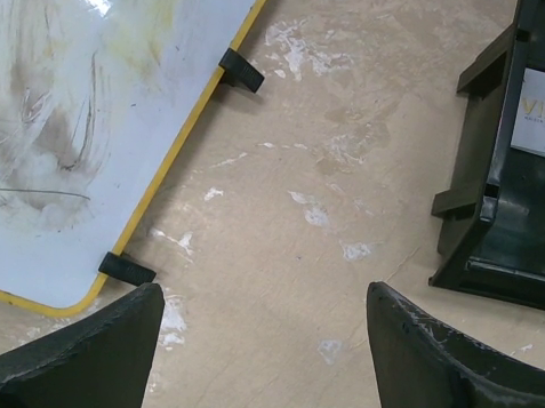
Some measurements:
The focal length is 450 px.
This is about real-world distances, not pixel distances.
range the spot at pixel 469,82 to the spot at pixel 86,329: 29 cm
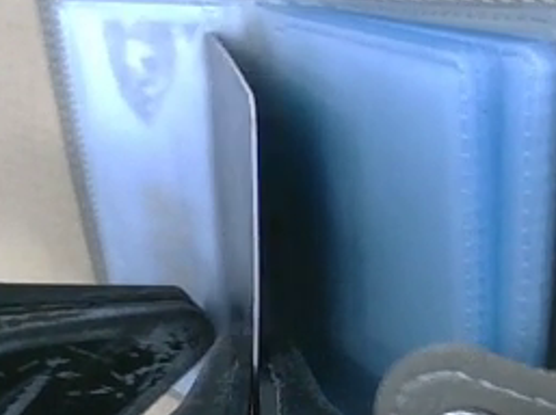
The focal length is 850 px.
range the spot at pixel 65,37 to the spot at pixel 128,7: 3 cm
